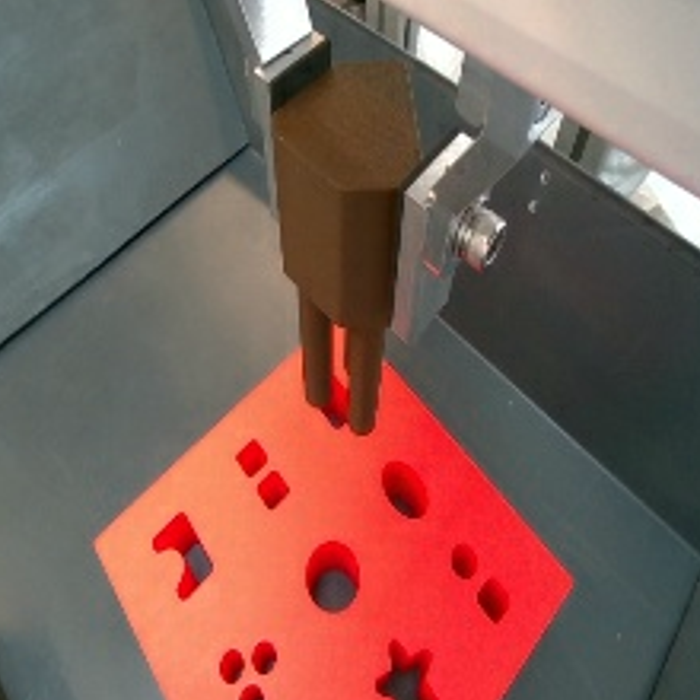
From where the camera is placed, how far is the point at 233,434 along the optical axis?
366 millimetres

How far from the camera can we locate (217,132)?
55.8 cm

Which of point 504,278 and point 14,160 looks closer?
point 504,278

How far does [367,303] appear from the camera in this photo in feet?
0.454

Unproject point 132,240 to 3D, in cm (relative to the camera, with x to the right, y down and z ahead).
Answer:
(-23.0, -8.7, 51.3)

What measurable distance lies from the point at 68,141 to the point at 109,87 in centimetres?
6.0

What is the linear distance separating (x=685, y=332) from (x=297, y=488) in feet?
0.878

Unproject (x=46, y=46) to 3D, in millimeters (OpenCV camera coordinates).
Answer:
(-287, -216, 453)

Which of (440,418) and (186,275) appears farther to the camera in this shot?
(186,275)

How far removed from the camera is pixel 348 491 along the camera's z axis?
35.0 centimetres

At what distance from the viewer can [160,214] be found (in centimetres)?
52.9

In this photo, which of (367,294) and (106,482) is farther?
(106,482)

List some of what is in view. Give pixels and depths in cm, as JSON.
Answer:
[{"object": "prongs", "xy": [364, 380], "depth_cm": 16.7}, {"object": "block", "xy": [329, 552], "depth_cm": 34.5}]

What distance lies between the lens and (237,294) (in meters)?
0.486

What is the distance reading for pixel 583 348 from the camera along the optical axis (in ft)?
1.267

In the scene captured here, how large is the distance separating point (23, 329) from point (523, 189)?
45.7cm

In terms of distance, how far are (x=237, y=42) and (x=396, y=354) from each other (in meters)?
0.310

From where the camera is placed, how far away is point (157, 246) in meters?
0.510
